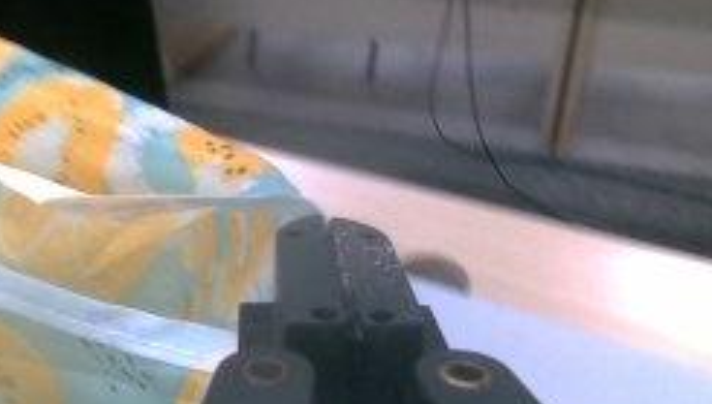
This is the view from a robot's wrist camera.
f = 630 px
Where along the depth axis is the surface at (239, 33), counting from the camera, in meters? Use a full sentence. The z-distance from the camera to the surface at (239, 33) is 2.251 meters.
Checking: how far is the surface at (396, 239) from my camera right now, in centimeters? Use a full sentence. The surface at (396, 239) lies at roughly 44.0 centimeters from the camera.
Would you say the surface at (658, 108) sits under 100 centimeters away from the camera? no
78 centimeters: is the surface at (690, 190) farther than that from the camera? yes
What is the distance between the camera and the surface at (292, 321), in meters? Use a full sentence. The surface at (292, 321) has a depth from the camera of 0.079 meters.
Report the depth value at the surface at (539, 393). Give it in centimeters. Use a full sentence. The surface at (539, 393) lies at roughly 31.5 centimeters from the camera.
